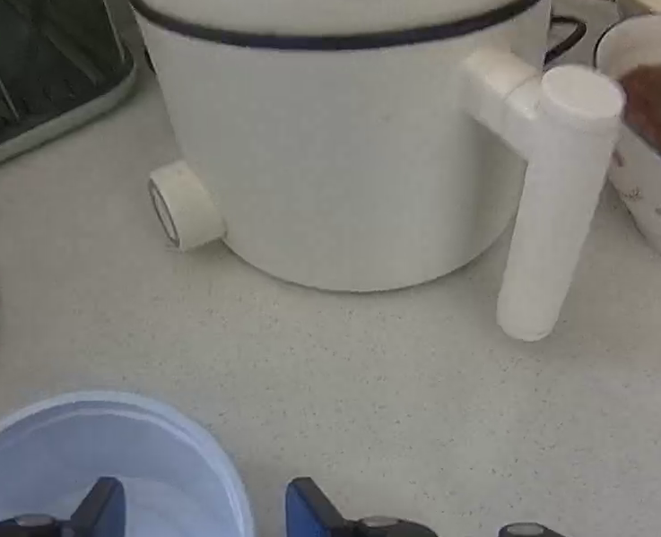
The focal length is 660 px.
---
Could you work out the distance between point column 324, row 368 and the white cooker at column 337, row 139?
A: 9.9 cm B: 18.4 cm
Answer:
A
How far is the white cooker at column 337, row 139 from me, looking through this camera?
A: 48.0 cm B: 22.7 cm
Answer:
B
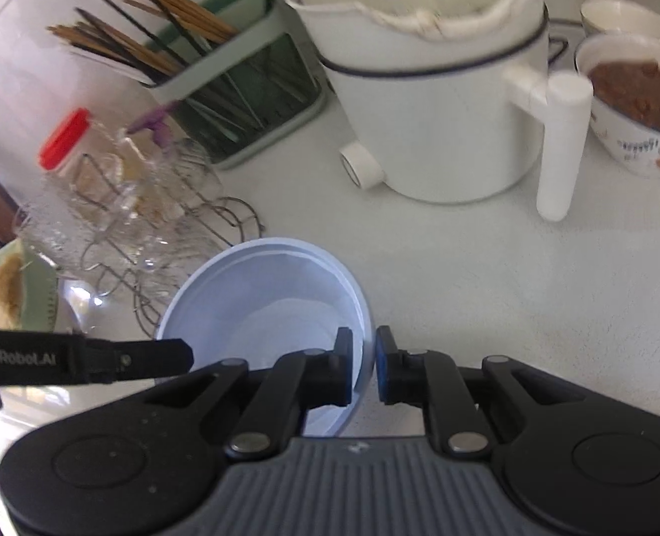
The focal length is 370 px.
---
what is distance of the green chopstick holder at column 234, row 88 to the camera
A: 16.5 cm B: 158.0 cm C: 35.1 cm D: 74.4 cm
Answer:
C
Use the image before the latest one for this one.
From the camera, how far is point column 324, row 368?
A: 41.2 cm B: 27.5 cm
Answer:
B
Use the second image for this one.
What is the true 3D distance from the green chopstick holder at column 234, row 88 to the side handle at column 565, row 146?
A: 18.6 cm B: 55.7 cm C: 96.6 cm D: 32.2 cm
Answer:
D
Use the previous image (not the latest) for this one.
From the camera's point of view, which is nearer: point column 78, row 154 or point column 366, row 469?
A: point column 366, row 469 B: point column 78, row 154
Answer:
A
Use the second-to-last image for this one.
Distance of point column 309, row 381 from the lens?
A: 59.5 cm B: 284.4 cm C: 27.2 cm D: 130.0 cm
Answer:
C
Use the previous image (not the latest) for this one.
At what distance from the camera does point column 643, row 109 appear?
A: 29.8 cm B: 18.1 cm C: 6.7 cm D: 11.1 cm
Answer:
A
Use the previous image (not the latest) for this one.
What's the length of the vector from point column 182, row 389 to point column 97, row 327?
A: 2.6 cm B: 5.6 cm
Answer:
B
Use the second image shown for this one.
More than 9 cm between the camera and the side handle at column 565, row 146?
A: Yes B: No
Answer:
A
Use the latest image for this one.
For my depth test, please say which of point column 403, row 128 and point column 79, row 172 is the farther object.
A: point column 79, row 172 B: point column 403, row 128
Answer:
A
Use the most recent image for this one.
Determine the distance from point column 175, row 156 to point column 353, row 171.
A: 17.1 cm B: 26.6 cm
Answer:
A
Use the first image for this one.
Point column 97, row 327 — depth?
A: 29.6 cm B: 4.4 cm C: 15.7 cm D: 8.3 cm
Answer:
A
